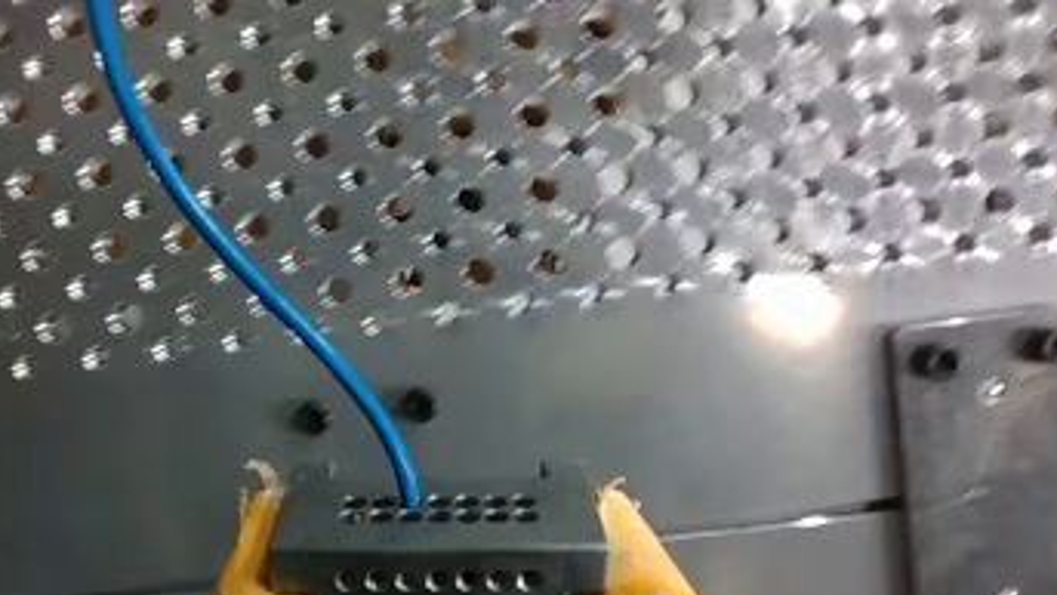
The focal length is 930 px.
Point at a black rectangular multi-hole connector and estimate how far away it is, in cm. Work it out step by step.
Location: (488, 553)
Endpoints: (272, 542), (605, 542)
Apparent size = 605 - 272 = 333 px
True size ≈ 4.1 cm
Distance from the camera = focal length * true size / apparent size = 930 * 4.1 / 333 = 11.5 cm
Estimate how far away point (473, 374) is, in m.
0.259
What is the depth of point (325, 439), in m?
0.262
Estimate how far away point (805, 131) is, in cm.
24.8
